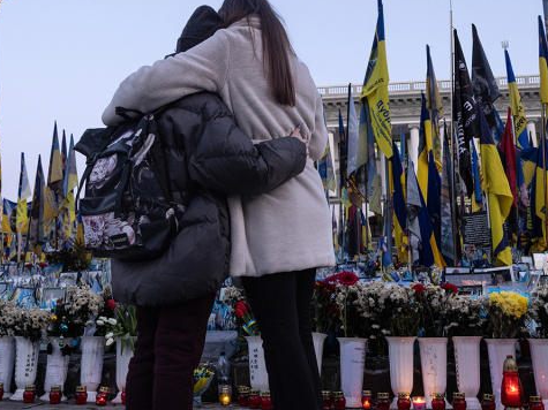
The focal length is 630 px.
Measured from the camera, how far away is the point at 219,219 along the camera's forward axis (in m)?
2.09

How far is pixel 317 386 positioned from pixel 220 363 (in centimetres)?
238

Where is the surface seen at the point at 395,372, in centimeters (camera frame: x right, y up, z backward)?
(80, -111, -416)

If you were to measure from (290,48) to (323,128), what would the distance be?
0.34m

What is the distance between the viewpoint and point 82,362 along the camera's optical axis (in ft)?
15.5

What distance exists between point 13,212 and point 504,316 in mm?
23198

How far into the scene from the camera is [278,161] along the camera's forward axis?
6.87 feet

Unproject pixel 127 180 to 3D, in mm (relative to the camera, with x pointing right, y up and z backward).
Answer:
(-480, 81, -2087)

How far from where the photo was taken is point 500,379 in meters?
4.07

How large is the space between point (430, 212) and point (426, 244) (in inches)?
31.8

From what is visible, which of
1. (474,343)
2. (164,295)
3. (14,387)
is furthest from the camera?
(14,387)

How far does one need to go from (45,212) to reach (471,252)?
11.7 metres

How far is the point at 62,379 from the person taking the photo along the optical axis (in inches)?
189

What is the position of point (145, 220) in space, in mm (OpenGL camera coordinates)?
(-411, -50, -2040)

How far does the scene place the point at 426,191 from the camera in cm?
1116

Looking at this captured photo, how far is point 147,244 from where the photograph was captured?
2025 millimetres

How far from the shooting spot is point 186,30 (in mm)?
2358

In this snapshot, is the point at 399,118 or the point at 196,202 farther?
the point at 399,118

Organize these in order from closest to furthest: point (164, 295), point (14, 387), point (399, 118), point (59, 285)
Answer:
point (164, 295), point (14, 387), point (59, 285), point (399, 118)

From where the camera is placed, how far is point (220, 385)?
4.60 metres

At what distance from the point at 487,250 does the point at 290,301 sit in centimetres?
966
